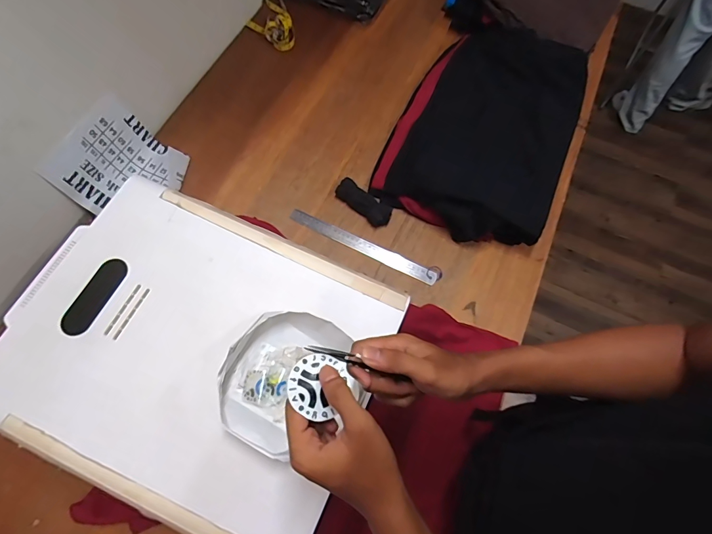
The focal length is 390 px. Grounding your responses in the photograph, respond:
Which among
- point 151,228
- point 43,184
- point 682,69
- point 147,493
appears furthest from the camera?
point 682,69

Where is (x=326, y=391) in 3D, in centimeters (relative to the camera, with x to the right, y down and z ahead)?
(-2.6, 11.0, 34.1)

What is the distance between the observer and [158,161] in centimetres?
85.3

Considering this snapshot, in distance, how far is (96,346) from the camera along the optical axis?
0.544 m

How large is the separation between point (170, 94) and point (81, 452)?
904 millimetres

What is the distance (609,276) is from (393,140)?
1.316 metres

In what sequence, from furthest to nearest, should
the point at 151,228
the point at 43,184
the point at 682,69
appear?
1. the point at 682,69
2. the point at 43,184
3. the point at 151,228

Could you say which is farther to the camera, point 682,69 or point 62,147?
point 682,69

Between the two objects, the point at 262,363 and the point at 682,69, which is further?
the point at 682,69

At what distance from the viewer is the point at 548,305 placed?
5.270 ft

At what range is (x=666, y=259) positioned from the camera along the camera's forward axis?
1699mm

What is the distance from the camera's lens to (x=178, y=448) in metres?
0.506

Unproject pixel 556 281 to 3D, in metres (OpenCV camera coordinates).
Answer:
(0.850, 0.063, 1.643)

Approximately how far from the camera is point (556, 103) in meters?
0.859

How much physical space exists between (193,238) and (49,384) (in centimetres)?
27.0

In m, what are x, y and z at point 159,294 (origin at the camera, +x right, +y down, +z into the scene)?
(-0.291, 0.040, 0.573)

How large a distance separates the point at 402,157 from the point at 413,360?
0.595 m

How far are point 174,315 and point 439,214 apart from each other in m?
0.525

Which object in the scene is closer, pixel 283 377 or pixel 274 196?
pixel 283 377

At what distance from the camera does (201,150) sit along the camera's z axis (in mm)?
864

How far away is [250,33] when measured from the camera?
0.998 m

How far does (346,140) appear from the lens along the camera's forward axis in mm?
901

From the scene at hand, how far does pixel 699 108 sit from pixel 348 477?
104.72 inches
